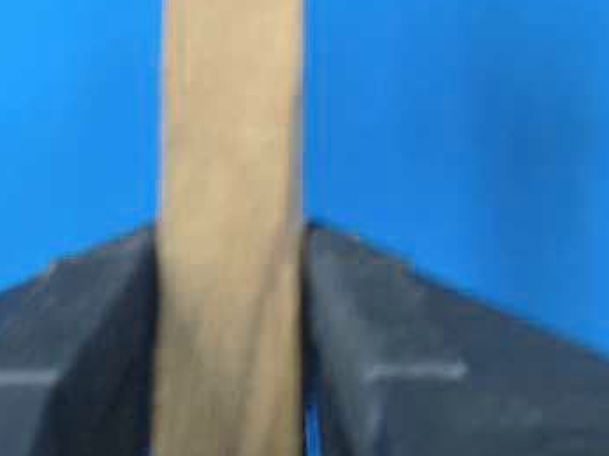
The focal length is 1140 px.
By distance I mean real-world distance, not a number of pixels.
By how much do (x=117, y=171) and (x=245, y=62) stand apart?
0.402 ft

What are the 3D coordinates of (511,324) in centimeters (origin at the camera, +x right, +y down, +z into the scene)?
(1.7, 0.8, 9.6)

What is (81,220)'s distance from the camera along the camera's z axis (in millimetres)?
247

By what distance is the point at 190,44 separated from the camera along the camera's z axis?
5.29 inches

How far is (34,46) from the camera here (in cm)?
26.5

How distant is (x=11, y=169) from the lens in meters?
0.253

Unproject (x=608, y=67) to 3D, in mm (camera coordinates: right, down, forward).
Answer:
(66, -35, 254)

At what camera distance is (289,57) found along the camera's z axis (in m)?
0.134

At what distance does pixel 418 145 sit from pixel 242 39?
0.120m

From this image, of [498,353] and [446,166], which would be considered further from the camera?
[446,166]

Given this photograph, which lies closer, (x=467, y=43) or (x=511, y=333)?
(x=511, y=333)

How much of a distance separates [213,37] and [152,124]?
0.123 m

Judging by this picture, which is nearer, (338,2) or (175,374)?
(175,374)

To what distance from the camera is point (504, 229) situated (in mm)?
241

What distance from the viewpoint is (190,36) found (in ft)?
0.442

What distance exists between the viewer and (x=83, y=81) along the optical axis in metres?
0.261

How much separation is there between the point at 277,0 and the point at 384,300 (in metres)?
0.048
